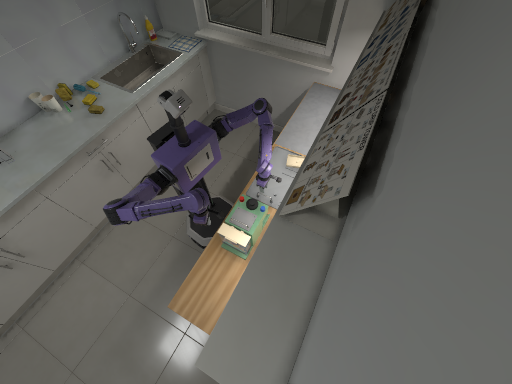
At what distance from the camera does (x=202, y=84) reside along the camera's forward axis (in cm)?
269.6

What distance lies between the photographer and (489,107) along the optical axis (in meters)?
0.23

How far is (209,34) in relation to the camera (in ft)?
7.71

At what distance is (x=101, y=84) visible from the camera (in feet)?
6.77

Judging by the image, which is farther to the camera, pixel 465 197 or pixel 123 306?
pixel 123 306

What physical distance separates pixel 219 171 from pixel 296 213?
1988 mm

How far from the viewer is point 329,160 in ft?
2.34

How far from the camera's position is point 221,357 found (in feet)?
1.88

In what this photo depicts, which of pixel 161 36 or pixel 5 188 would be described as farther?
pixel 161 36

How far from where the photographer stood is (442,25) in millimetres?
628

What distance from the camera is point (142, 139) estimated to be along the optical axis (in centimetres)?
222.2

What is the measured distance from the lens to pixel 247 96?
277.5cm

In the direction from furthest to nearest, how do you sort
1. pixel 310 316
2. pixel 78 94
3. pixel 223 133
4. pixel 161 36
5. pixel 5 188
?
pixel 161 36 > pixel 78 94 > pixel 5 188 > pixel 223 133 > pixel 310 316

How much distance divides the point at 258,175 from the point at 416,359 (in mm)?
1099

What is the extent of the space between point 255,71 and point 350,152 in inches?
86.32

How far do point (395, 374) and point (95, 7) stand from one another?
2.88 m

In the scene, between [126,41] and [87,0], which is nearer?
[87,0]

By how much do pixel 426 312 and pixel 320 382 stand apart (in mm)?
257

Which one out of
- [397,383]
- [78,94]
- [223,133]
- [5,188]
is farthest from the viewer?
[78,94]

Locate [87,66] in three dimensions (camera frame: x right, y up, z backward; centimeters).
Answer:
(-154.1, 114.8, -206.2)

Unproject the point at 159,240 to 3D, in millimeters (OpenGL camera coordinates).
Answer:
(-954, -480, -2229)

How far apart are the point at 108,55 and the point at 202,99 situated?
100.0 cm

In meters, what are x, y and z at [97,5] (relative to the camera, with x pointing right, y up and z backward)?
(-1.367, 1.608, -1.945)
